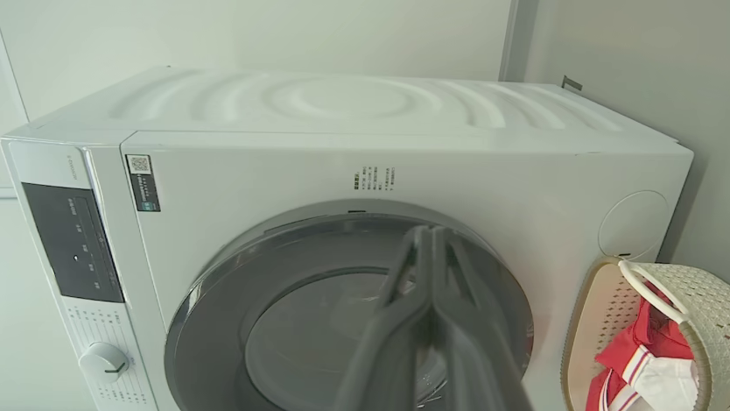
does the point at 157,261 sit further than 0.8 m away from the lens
no

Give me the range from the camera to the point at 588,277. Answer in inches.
roughly 19.3 in

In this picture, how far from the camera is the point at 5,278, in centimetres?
roughly 98.9 cm

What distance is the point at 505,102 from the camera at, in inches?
roughly 21.8 in

